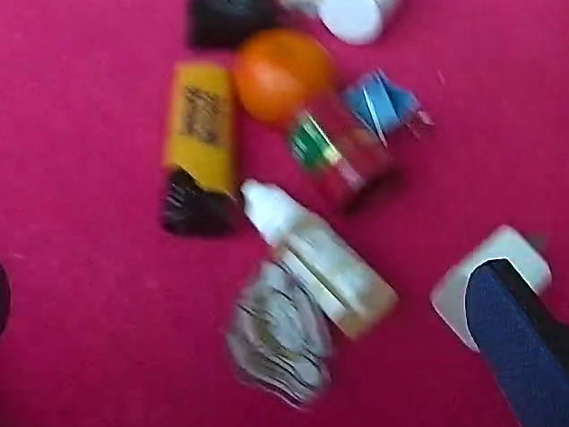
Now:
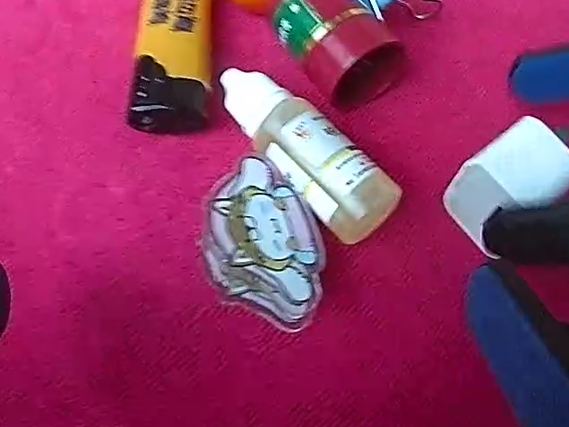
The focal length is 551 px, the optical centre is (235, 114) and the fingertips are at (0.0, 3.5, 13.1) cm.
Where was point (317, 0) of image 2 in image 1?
[328, 124]
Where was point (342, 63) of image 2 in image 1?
[349, 181]
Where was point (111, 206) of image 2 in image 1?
[147, 300]
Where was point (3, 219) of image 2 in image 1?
[47, 305]
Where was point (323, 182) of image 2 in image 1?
[330, 286]
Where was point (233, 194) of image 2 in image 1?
[255, 294]
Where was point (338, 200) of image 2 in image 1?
[343, 302]
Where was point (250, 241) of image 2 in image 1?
[269, 334]
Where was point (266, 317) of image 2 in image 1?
[282, 397]
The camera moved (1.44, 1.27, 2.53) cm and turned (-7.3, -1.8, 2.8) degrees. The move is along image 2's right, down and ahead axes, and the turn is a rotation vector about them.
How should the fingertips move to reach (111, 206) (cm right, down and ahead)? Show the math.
Match in image 1: (147, 300)
Lens distortion: small
With the camera's turn undone = (147, 300) rotated by (7.3, 1.8, -2.8) degrees = (175, 228)
Parallax in x = 175 - 111 = 64 px
Pixels from centre = 175 - 235 = -60 px
Depth = (focal length * move right - pixels from centre * move ahead) / parallax = (551 * 1.44 - (-60) * 2.53) / 64 = (793.44 - (-151.8)) / 64 = 945.24 / 64 = 14.8 cm
Right of the camera = (x - centre x) * depth / focal length = (111 - 235) * 14.8 / 551 = -3.3 cm
Down from the camera = (y - centre y) * depth / focal length = (206 - 114) * 14.8 / 551 = 2.5 cm
Offset = (right, down, depth) - fingertips = (-3.3, 2.5, 14.8) - (0.0, 3.5, 13.1) = (-3.3, -1.0, 1.7) cm
Would the fingertips close on that exact spot? no
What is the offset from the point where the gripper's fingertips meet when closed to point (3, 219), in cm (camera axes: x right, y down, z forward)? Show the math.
Match in image 1: (47, 305)
Lens distortion: noticeable, but triangulation still works here
With the camera's turn undone = (47, 305) rotated by (7.3, 1.8, -2.8) degrees = (80, 236)
Parallax in x = 80 - 3 = 77 px
Pixels from centre = 80 - 235 = -155 px
Depth = (focal length * move right - pixels from centre * move ahead) / parallax = (551 * 1.44 - (-155) * 2.53) / 77 = (793.44 - (-392.15)) / 77 = 1185.59 / 77 = 15.4 cm
Right of the camera: about -7.0 cm
Down from the camera: about 3.1 cm
Offset = (right, down, depth) - fingertips = (-7.0, 3.1, 15.4) - (0.0, 3.5, 13.1) = (-7.0, -0.4, 2.3) cm
Would the fingertips close on that exact spot? no
